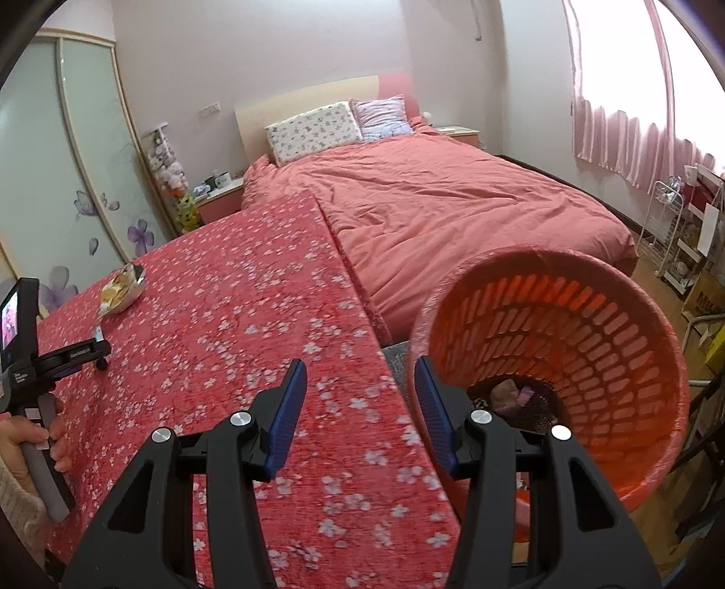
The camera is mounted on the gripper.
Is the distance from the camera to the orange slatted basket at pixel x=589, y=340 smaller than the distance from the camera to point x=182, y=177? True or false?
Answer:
true
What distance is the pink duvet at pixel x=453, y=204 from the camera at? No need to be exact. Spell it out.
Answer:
eighty-nine centimetres
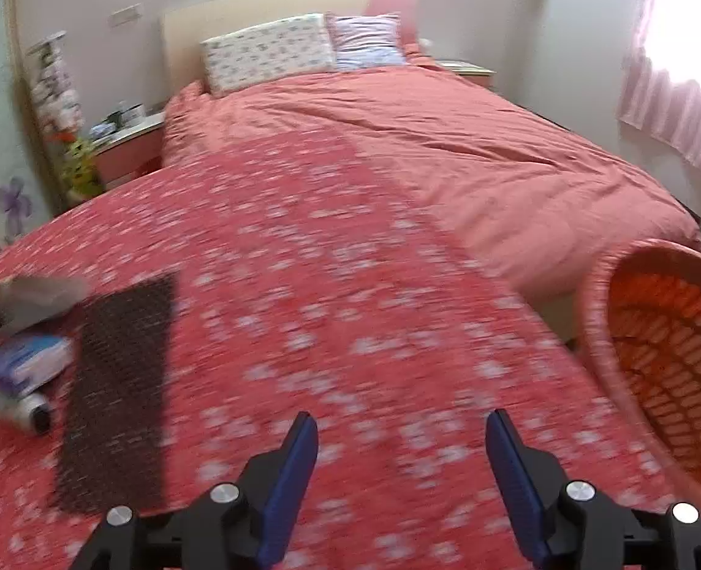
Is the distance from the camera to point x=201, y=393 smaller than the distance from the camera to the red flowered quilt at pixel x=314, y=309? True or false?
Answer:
true
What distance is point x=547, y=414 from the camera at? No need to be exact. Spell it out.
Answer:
fifteen centimetres
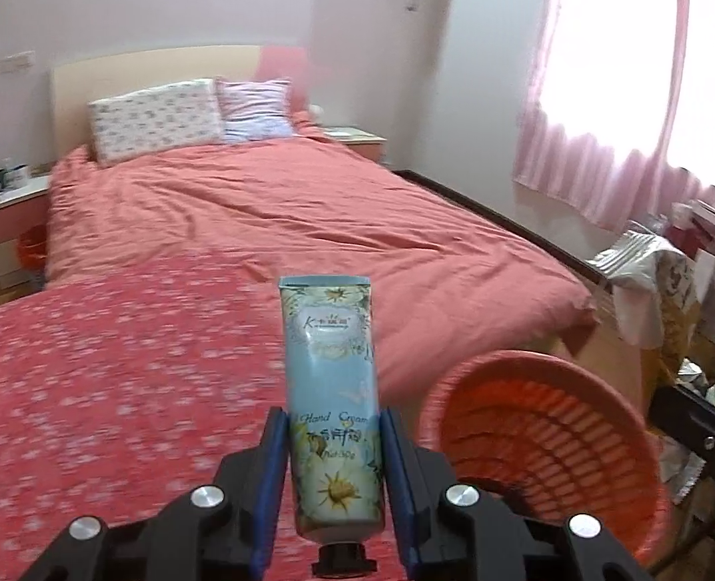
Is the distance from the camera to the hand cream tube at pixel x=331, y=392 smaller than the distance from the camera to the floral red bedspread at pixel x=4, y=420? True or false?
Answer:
true
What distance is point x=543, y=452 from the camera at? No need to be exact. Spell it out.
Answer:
forty-five centimetres
